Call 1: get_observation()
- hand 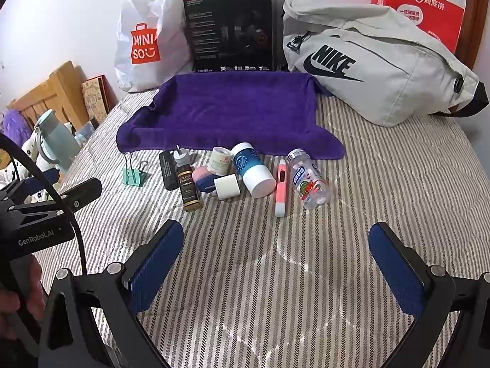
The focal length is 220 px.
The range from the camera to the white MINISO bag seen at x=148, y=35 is 37.5 cm.
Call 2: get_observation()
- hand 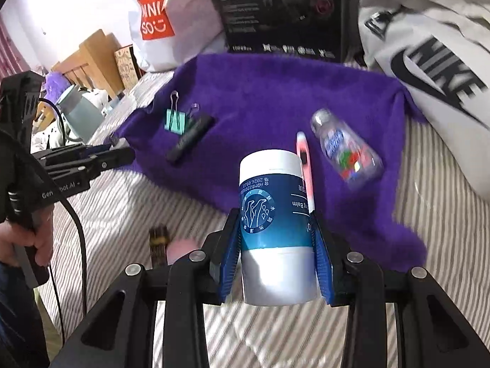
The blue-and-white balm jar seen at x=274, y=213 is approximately 3.2 cm in width.
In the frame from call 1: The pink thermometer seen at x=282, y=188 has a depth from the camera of 27.3 cm.
